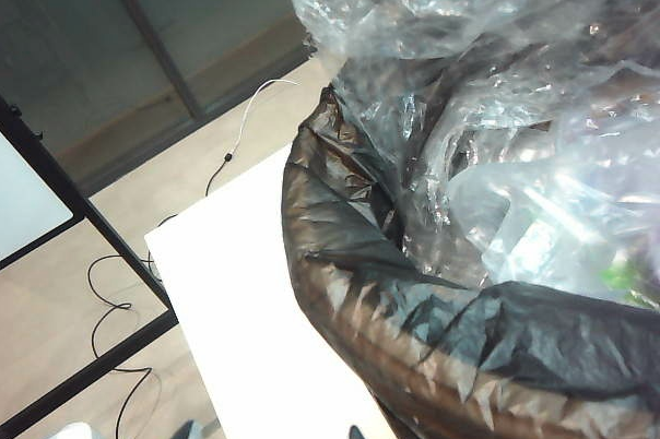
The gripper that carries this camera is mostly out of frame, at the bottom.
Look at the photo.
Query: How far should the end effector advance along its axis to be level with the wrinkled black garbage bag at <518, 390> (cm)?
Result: 1.2 cm.
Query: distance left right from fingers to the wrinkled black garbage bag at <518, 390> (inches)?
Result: Right by 2.0 in.
